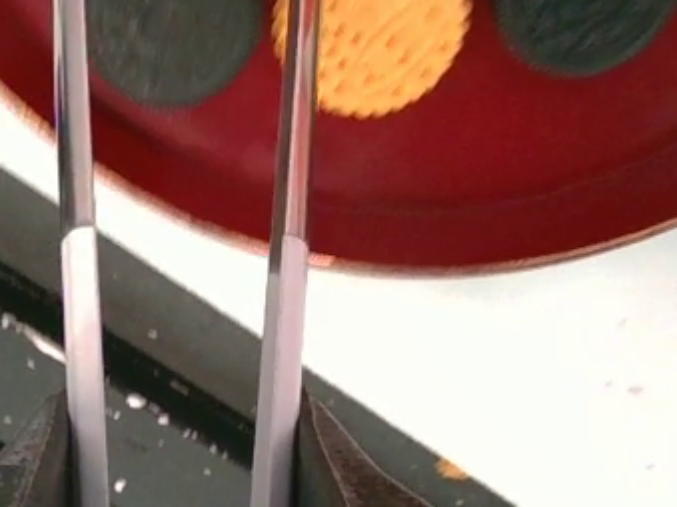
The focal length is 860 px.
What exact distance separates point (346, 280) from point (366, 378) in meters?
0.04

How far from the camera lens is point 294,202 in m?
0.14

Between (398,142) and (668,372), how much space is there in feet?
0.39

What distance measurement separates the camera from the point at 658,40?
0.810 feet

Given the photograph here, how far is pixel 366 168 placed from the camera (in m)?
0.24

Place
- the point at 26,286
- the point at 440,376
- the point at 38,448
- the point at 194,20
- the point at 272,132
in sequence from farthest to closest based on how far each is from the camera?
the point at 440,376 > the point at 26,286 > the point at 272,132 > the point at 194,20 > the point at 38,448

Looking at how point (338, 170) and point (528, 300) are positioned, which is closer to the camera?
point (338, 170)

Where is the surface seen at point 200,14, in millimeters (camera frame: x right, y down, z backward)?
(-35, -59, -217)

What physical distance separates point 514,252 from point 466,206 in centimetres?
2.0

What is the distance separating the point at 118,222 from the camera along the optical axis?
24.9 centimetres

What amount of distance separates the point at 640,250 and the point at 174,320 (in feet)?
0.46

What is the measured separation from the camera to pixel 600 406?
29.3 cm

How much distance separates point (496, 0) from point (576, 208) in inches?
2.41

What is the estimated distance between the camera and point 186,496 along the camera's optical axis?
0.931 feet

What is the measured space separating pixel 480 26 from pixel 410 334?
0.304 feet

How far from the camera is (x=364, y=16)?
22.4 centimetres

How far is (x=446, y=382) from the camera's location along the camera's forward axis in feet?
0.93

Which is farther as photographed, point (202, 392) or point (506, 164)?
point (202, 392)

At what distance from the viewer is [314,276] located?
0.863ft

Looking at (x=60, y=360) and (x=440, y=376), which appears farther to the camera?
(x=440, y=376)

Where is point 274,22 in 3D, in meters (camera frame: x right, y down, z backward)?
(-0.017, -0.059, -0.227)

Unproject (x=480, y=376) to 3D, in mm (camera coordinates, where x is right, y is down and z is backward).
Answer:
(44, 40, -283)

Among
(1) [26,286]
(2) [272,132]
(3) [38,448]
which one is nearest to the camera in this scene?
(3) [38,448]
